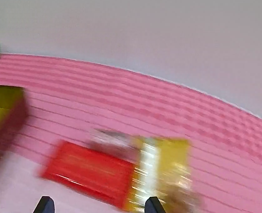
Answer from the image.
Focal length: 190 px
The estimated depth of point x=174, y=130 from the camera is 29.4cm.
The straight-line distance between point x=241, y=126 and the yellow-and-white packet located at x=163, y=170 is 23.9cm.
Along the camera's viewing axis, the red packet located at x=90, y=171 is 19.7cm out.
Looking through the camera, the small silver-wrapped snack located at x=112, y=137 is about 21.9cm away.
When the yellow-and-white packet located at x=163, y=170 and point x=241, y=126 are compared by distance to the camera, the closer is the yellow-and-white packet located at x=163, y=170.
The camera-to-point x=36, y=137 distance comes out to 24.0cm.
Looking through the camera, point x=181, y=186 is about 18.2cm away.
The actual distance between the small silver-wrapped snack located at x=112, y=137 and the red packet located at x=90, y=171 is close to 4.7cm.
